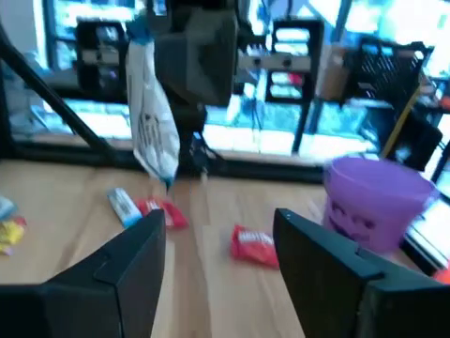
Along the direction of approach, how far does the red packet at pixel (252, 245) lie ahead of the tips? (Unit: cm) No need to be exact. 27
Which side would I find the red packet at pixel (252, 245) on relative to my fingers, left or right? right
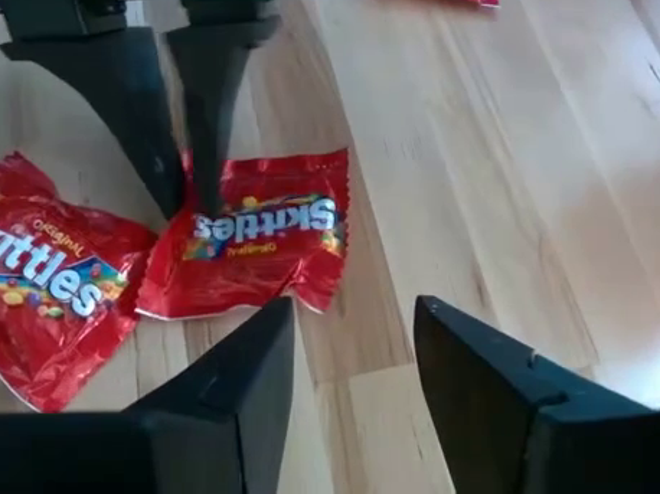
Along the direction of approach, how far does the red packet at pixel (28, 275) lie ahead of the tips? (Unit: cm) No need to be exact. 4
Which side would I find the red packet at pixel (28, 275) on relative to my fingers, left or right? left
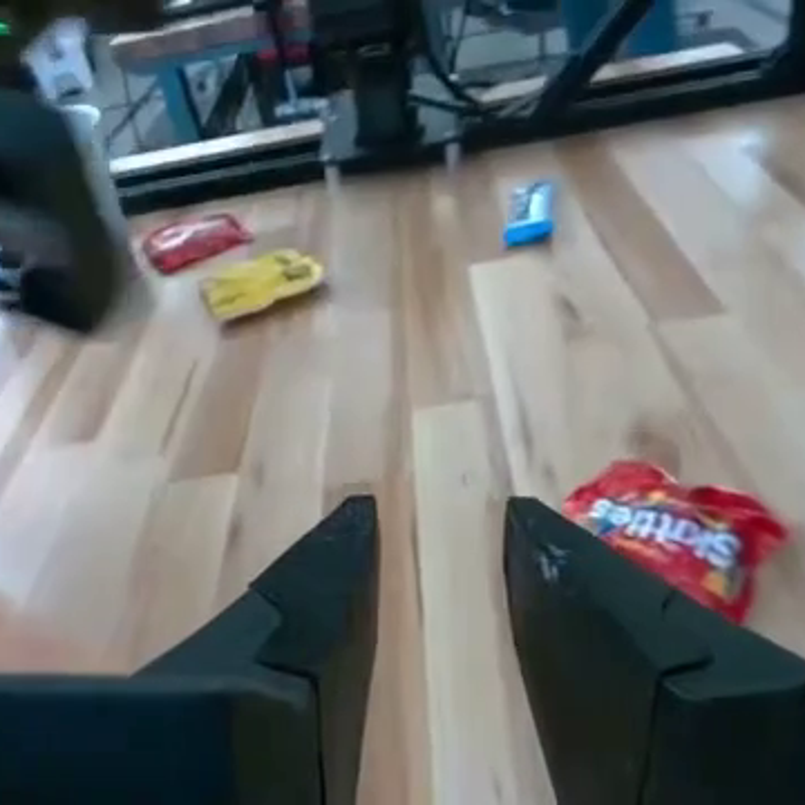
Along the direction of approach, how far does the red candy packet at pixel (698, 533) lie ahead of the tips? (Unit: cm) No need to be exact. 14
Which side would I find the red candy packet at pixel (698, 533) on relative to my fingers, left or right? right
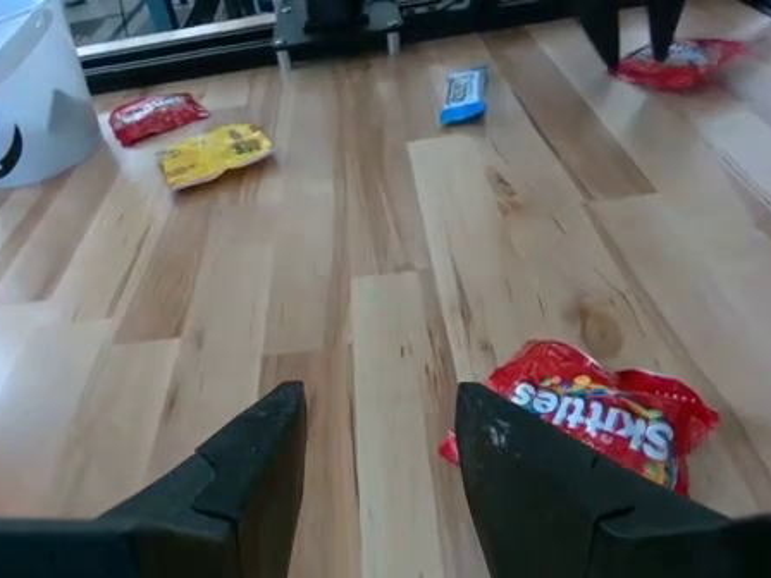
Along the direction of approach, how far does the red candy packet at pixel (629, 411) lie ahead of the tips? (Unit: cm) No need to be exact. 8
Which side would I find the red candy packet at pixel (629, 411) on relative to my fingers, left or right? right
